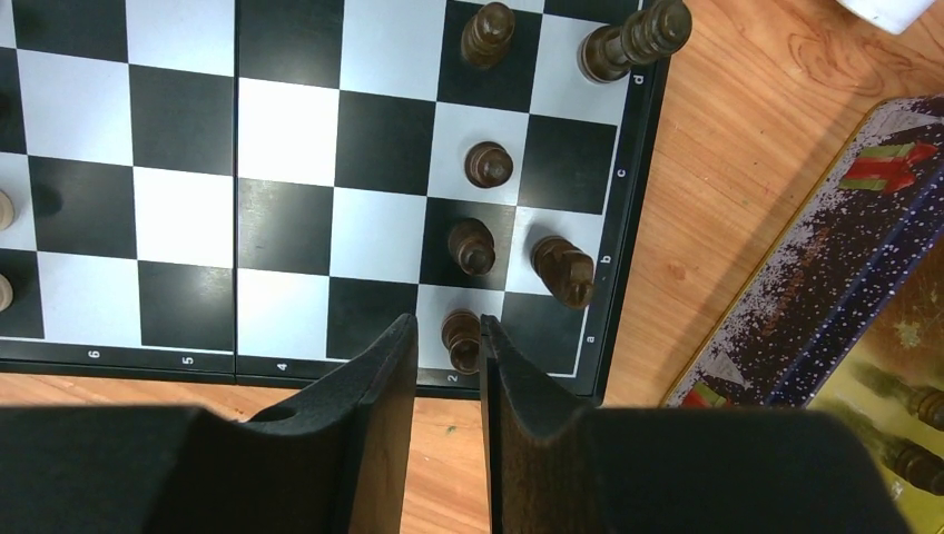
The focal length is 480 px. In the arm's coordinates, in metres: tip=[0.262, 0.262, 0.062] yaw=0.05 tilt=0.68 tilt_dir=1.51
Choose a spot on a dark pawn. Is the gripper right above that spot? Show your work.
Dark pawn: at (490, 28)
Where the gripper would land: (444, 303)
Offset right in the image ≈ 0.012 m
Offset up in the image ≈ 0.086 m
Image right, in the arm's axes = (cos(yaw), sin(yaw)) = (cos(0.05), sin(0.05)) = (0.999, 0.050)
Image up, in the arm's axes = (-sin(yaw), cos(yaw)) = (-0.050, 0.999)
Move = offset right × image right + offset up × image up = 0.012 × (0.999, 0.050) + 0.086 × (-0.050, 0.999) = (0.008, 0.087) m
New position = tip + move = (0.262, 0.262) + (0.008, 0.087) = (0.270, 0.349) m
Length of the move = √(0.008² + 0.087²) = 0.087 m
Lined up (within 0.02 m)? 0.087 ≥ 0.02, so no
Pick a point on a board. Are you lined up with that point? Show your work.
Board: at (237, 136)
Where the gripper would land: (444, 303)
Offset right in the image ≈ -0.067 m
Offset up in the image ≈ 0.058 m
Image right, in the arm's axes = (cos(yaw), sin(yaw)) = (cos(0.05), sin(0.05)) = (0.999, 0.050)
Image up, in the arm's axes = (-sin(yaw), cos(yaw)) = (-0.050, 0.999)
Move = offset right × image right + offset up × image up = -0.067 × (0.999, 0.050) + 0.058 × (-0.050, 0.999) = (-0.070, 0.055) m
New position = tip + move = (0.262, 0.262) + (-0.070, 0.055) = (0.192, 0.317) m
Length of the move = √((-0.070)² + 0.055²) = 0.089 m
Lined up (within 0.02 m)? 0.089 ≥ 0.02, so no
